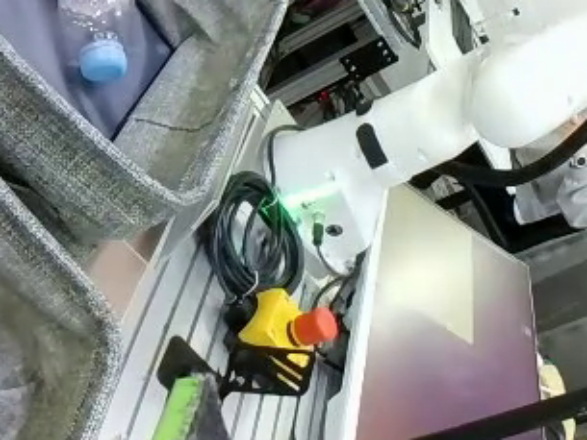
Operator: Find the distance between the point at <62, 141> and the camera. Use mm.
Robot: 329 mm
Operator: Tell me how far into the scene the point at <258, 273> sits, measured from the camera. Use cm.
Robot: 80.5 cm
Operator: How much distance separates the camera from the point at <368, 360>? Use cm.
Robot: 87.6 cm
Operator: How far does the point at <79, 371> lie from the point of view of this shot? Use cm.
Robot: 32.0 cm
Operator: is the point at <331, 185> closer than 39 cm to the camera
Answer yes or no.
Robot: No
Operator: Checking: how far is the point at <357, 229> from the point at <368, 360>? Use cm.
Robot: 18.4 cm
